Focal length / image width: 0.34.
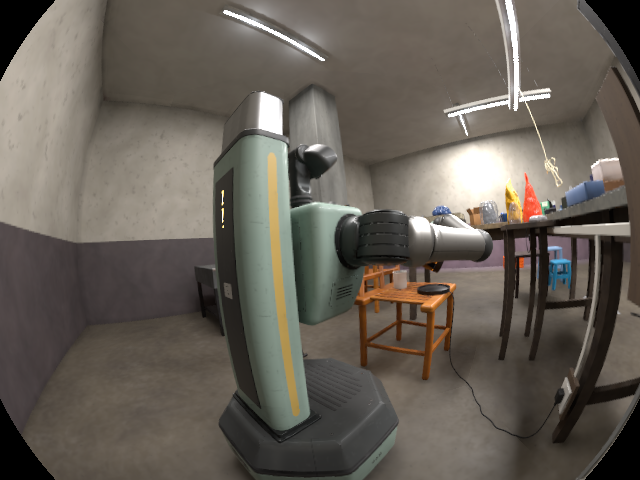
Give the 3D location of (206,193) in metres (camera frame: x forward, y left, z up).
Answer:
(2.445, 1.449, 0.594)

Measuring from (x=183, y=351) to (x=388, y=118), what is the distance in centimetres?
398.7

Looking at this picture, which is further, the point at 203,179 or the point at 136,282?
the point at 203,179

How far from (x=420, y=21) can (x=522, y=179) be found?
3.501m

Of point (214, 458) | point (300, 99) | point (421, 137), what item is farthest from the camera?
point (421, 137)

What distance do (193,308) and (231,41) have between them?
2956 millimetres

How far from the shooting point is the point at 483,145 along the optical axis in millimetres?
3237

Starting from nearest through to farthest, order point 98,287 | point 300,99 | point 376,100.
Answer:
point 98,287 < point 300,99 < point 376,100

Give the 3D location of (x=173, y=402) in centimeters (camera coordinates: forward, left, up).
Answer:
(64.1, 69.3, -76.9)

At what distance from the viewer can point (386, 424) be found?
405mm

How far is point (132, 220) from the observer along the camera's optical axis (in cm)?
175.8

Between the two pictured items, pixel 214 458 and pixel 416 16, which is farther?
pixel 416 16

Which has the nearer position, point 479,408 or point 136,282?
point 479,408

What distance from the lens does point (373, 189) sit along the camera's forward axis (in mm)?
5267

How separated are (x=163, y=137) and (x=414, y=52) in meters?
3.130

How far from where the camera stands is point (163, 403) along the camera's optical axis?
0.611 metres

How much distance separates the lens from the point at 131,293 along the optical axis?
168.0 centimetres

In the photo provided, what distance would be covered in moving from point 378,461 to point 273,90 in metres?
3.237

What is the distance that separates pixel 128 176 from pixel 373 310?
122.97 inches

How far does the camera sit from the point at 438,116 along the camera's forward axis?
2834 mm

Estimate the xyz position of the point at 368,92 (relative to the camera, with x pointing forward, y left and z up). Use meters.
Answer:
(2.386, -0.655, 1.993)

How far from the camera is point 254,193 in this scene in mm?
371

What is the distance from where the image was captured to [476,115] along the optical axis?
101.45 inches
